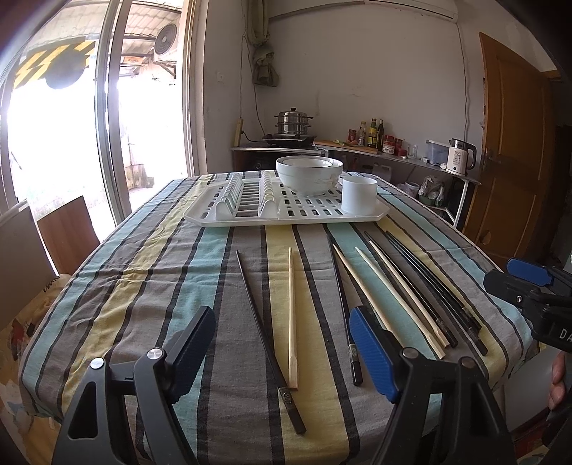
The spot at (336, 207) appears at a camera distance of 42.9 cm.
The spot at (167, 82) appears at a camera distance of 184.2 cm.
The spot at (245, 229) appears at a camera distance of 35.7 cm.
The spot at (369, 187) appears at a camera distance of 36.2 cm.
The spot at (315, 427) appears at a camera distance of 11.4 cm.
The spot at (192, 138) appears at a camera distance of 130.0 cm.
